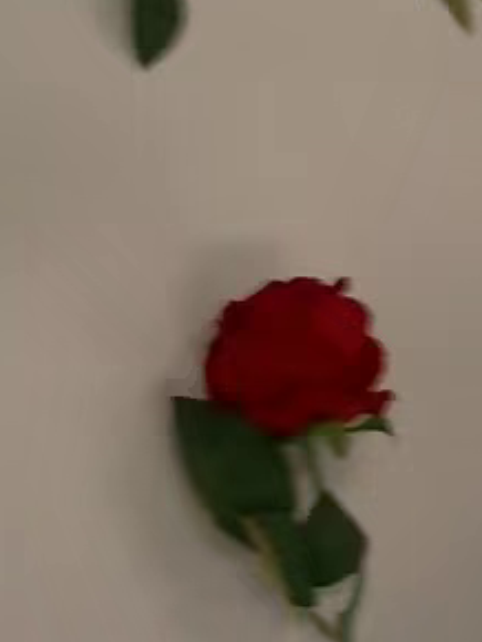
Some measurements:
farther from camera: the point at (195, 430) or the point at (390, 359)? The point at (390, 359).
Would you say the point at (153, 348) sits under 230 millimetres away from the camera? No.
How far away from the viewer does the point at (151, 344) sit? ~387 millimetres.
